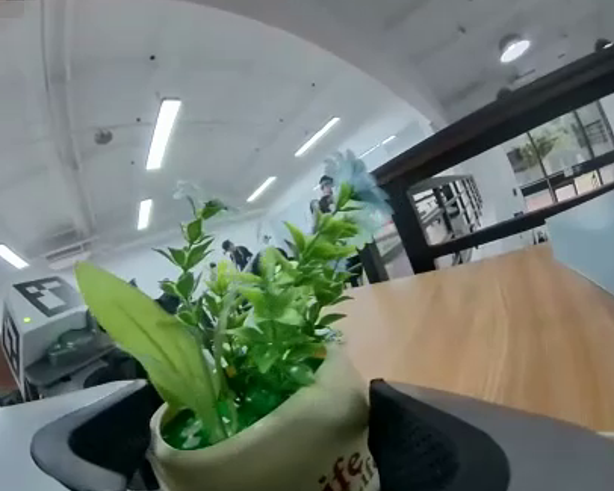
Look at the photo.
Can you tell how far point (144,147) is from the camera (m)? A rough figure will do. Just the number.
3.2
Which is closer to where the photo was taken from, point (64,204) or point (298,127)?
point (64,204)
Could you estimate how far point (185,106) is from the camera (m)? A rough figure will do. Just the number.
2.9
